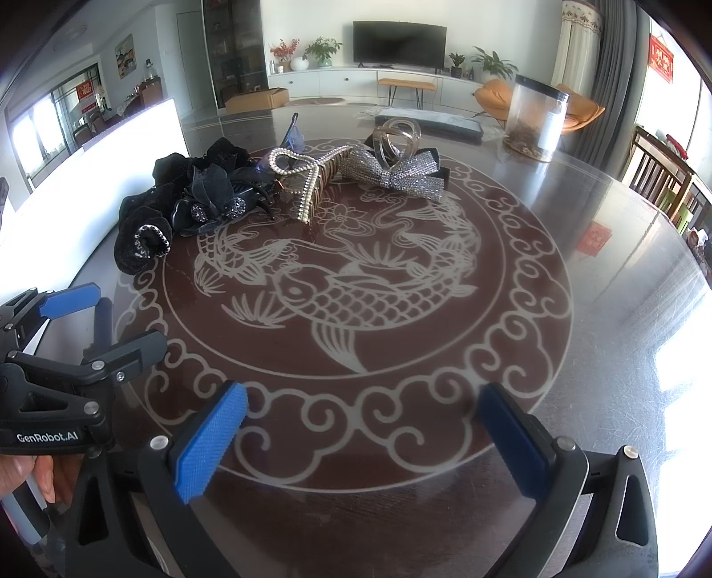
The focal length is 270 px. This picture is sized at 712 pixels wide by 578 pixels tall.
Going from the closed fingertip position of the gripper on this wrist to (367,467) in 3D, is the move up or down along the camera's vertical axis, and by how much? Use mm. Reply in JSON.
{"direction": "down", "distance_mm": 30}

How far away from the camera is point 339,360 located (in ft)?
0.417

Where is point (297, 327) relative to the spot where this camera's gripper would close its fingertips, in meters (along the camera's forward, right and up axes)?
(0.009, -0.033, 0.025)

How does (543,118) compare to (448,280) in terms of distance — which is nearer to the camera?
(448,280)

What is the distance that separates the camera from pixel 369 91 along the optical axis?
2082mm

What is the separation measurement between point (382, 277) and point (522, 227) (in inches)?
5.31

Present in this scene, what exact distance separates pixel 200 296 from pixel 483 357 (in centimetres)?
16.6

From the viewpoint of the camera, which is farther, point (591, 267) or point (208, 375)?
point (591, 267)

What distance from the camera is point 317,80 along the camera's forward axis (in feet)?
6.847

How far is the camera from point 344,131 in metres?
0.311

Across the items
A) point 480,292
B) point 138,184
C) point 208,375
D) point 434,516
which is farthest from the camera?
point 138,184

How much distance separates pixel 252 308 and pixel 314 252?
0.053m

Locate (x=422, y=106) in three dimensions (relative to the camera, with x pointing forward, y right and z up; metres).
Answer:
(2.076, 0.603, 1.922)

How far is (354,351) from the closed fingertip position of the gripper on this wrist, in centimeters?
1.5

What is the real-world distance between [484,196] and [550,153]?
22.1cm

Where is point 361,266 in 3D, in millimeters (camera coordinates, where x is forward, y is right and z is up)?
(162, 1, 23)

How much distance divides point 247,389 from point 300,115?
45.1 cm

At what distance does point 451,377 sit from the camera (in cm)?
12.1

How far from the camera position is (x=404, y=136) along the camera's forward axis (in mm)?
185

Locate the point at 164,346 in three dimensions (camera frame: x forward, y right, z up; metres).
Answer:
(0.123, -0.109, -0.023)

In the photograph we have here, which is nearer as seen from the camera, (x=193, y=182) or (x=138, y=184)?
(x=193, y=182)

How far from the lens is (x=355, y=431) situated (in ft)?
0.352

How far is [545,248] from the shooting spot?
0.177 m

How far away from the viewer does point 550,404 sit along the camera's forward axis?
10.9 centimetres

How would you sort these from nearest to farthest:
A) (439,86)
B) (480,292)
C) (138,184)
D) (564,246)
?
(480,292), (564,246), (138,184), (439,86)

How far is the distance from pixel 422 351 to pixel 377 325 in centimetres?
2.6

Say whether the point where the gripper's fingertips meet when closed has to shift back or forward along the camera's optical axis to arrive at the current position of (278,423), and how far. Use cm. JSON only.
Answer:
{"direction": "back", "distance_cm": 2.1}
